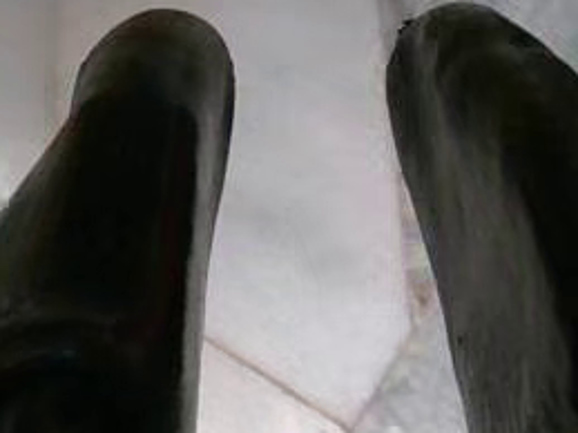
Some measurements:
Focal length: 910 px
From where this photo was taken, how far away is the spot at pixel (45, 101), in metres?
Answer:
0.644 metres
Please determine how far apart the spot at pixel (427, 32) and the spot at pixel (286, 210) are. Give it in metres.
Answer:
0.584 metres
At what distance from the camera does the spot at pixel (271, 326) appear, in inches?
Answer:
26.9 inches
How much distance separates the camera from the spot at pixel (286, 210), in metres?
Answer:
0.676 metres
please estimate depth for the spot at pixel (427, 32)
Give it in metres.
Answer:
0.092 metres
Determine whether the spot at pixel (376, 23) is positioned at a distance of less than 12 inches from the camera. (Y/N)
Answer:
N
